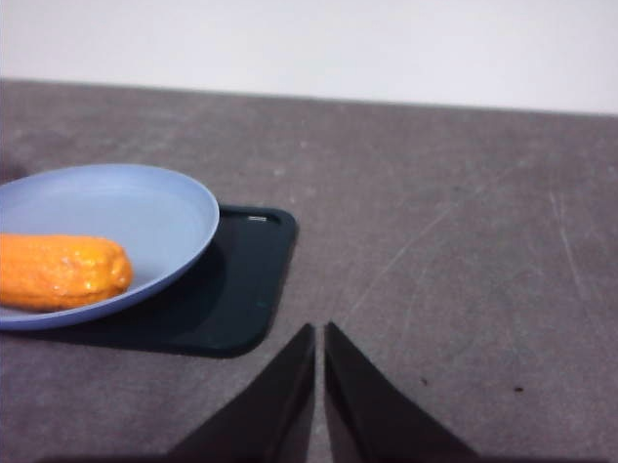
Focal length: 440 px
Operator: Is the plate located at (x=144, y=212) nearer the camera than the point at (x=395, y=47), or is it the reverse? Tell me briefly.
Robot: That's the plate located at (x=144, y=212).
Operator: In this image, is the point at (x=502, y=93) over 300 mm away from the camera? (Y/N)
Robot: Y
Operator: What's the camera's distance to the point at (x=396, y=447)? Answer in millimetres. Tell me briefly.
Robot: Estimated at 66 mm.
